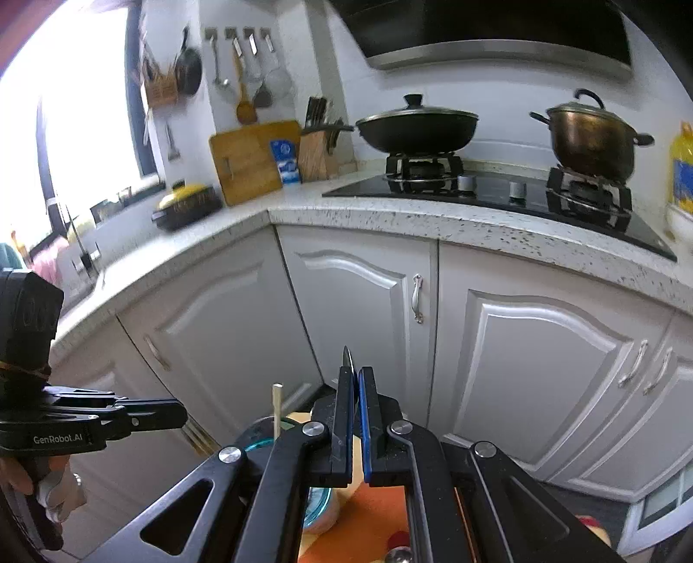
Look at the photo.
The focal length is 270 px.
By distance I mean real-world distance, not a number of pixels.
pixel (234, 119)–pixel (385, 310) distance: 847 millimeters
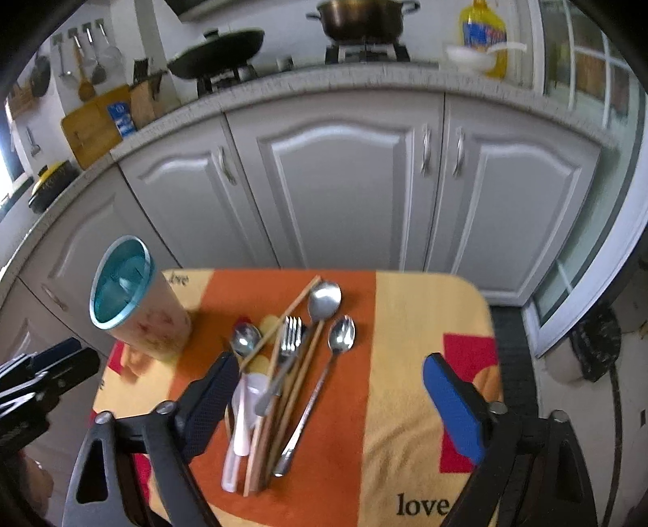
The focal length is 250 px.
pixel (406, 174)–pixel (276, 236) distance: 388 millimeters
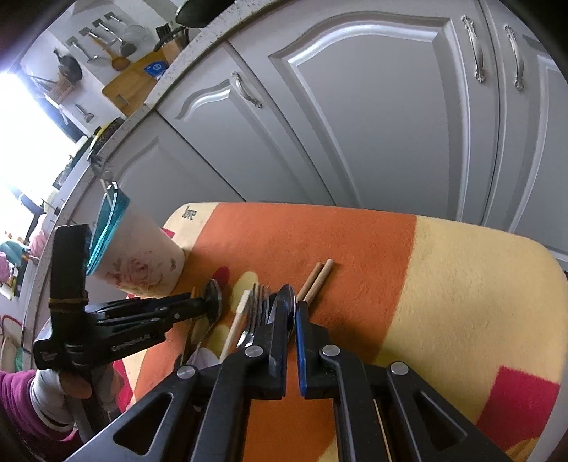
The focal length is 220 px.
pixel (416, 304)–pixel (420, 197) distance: 437 millimeters
